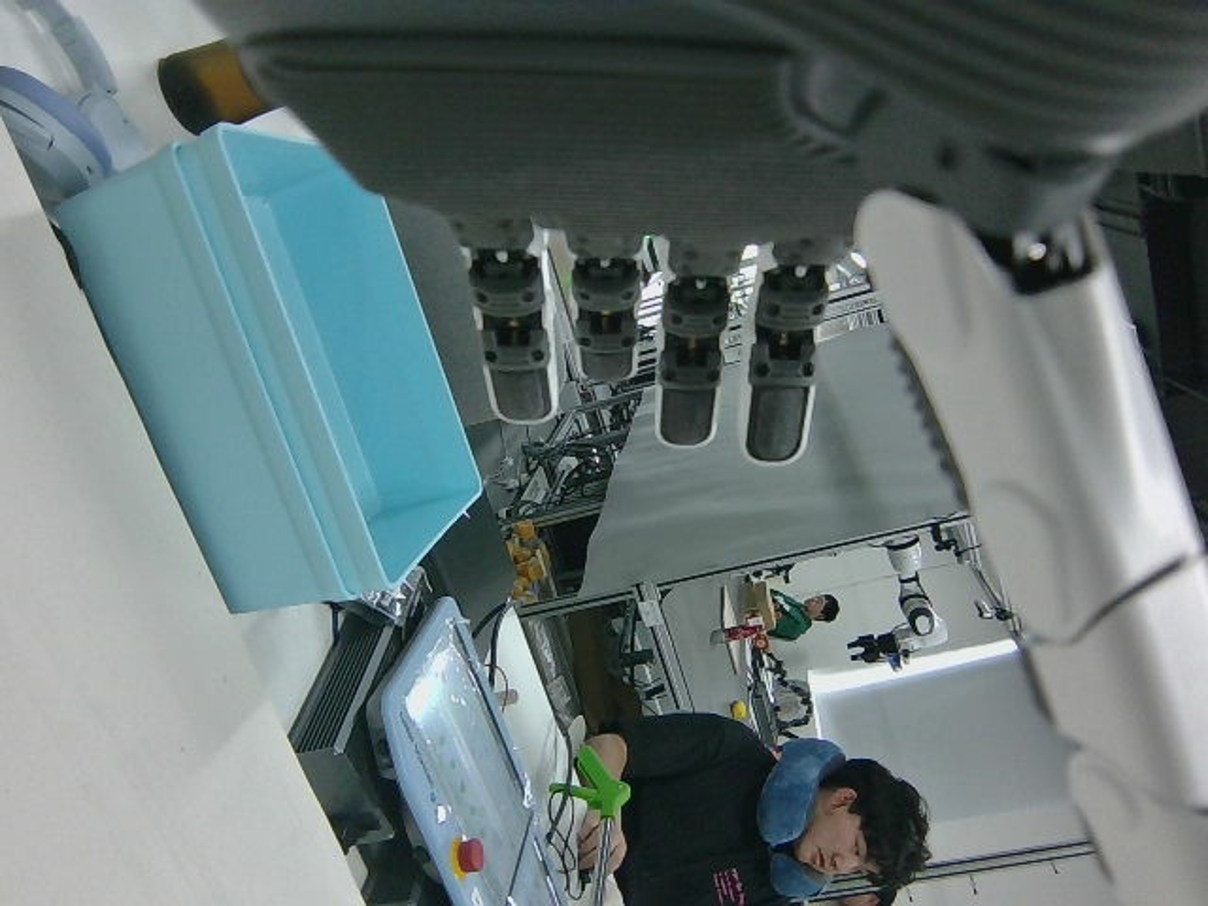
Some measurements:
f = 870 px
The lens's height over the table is 423 millimeters.
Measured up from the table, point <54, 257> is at 0 millimeters.
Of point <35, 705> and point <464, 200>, point <464, 200> is higher.
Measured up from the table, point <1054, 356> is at 443 millimeters.
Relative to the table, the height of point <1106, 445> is 446 millimeters.
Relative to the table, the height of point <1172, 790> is 447 millimeters.
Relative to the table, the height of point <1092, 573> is 443 millimeters.
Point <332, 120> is 385 millimeters above the table.
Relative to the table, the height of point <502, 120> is 401 millimeters.
